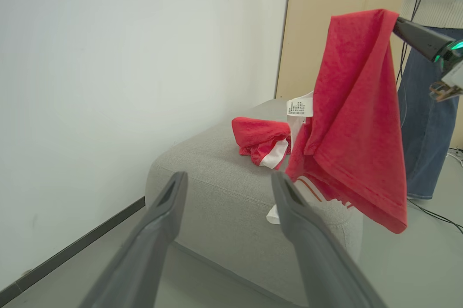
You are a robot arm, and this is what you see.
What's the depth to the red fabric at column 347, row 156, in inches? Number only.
11.4

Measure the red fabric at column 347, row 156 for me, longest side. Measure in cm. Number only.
25.2

